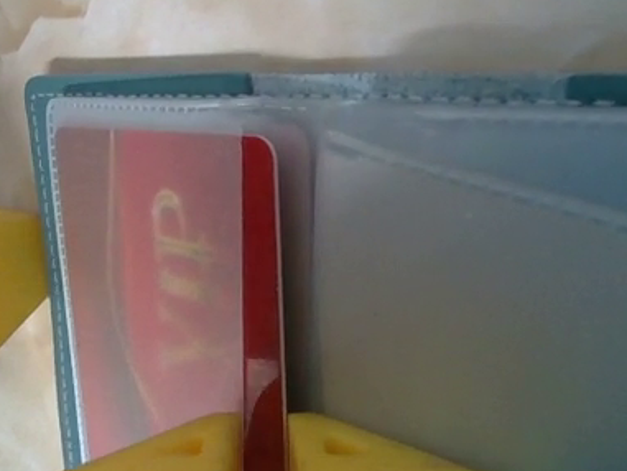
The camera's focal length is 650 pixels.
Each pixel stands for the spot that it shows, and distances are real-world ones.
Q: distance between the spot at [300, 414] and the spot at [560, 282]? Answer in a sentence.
The Euclidean distance from the spot at [300, 414] to the spot at [560, 282] measures 41 mm.
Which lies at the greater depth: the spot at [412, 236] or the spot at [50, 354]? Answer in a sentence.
Ranking the spot at [412, 236] and the spot at [50, 354] by depth, the farther comes out as the spot at [50, 354].
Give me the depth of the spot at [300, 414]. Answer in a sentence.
From the lens, the spot at [300, 414] is about 90 mm away.
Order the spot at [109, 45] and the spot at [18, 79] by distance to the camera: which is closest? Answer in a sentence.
Comparing the spot at [109, 45] and the spot at [18, 79], the smaller distance from the camera belongs to the spot at [109, 45].
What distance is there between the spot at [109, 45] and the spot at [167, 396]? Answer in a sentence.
Measured in 3D, the distance from the spot at [109, 45] to the spot at [167, 396] is 62 mm.
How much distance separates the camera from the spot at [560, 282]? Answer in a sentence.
Looking through the camera, the spot at [560, 282] is about 66 mm away.
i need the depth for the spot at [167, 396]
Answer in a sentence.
The distance from the camera to the spot at [167, 396] is 105 mm.
